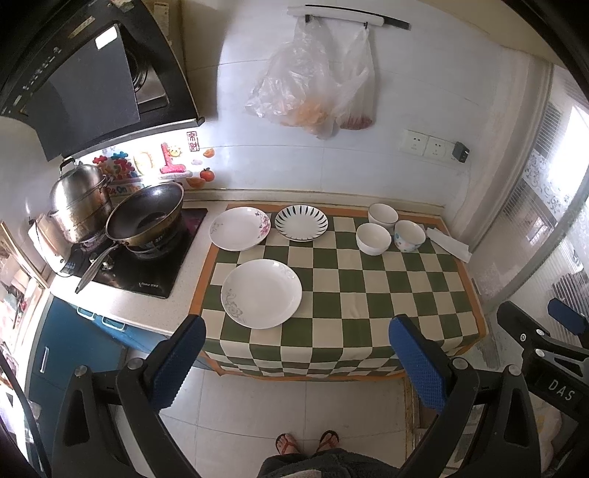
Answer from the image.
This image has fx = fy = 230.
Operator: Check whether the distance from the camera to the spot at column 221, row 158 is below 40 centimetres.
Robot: no
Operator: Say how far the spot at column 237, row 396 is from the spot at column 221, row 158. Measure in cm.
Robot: 115.8
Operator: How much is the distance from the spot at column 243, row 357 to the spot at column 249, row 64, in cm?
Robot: 81.7
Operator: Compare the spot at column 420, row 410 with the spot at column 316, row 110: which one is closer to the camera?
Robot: spot at column 316, row 110
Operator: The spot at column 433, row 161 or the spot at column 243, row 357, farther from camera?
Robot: spot at column 433, row 161
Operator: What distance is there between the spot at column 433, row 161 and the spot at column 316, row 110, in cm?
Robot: 48.5
